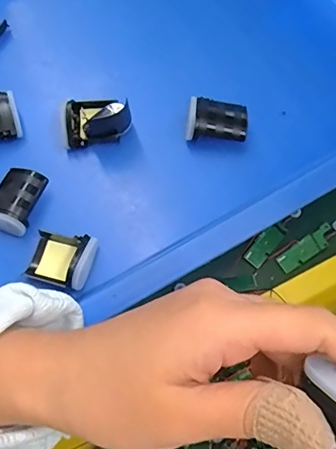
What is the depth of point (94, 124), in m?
0.325
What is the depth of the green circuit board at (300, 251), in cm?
31.0
